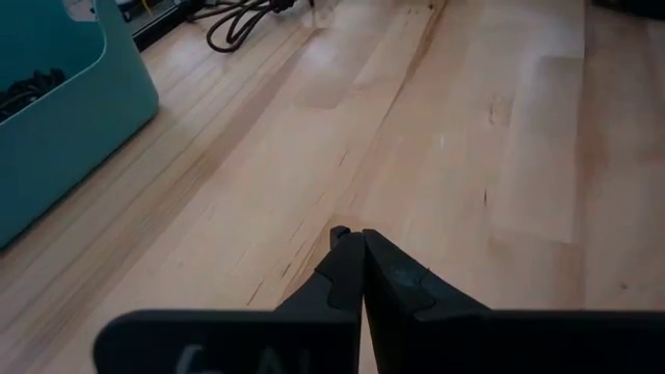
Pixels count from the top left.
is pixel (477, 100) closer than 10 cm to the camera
no

